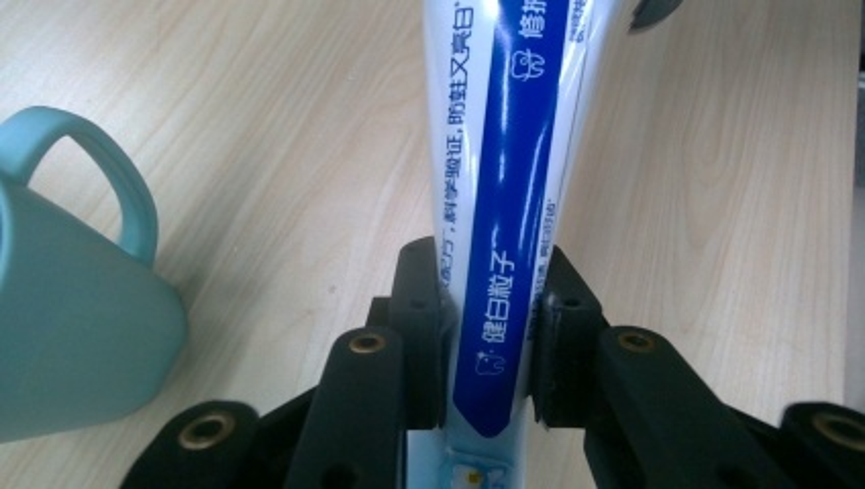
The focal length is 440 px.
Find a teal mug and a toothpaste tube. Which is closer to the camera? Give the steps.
Teal mug: pixel (90, 310), depth ≈ 14.5 cm
Toothpaste tube: pixel (513, 47), depth ≈ 6.8 cm
Depths: 6.8 < 14.5
Closer: toothpaste tube
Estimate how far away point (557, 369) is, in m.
0.078
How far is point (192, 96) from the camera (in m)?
0.261
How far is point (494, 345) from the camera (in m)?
0.082
